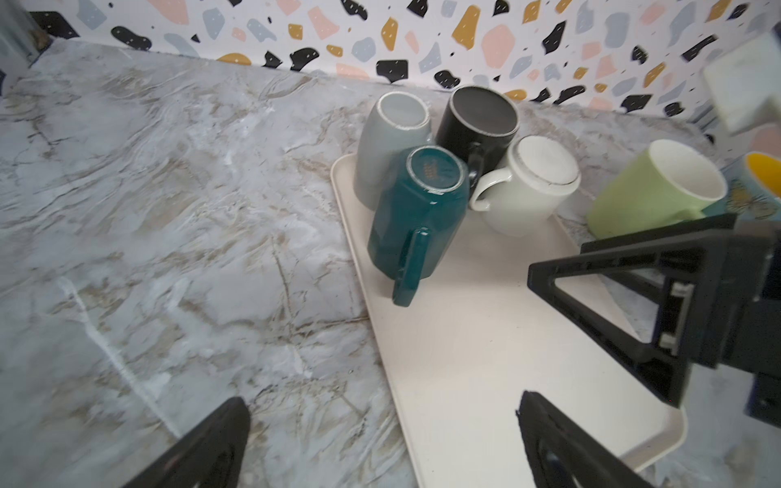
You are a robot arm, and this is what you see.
1. Vertically, in the gripper's view, how far is the black mug at pixel (477,123) from the jaws' center line? Reply in plain English.
Target offset 7.4 centimeters up.
2. can u tell if the black mug at pixel (477,123) is left or right of gripper
Reply in plain English.
Right, I think.
3. Does the TCP fall short of the black mug at pixel (477,123) after 57 centimeters along its heading? (Y/N)
N
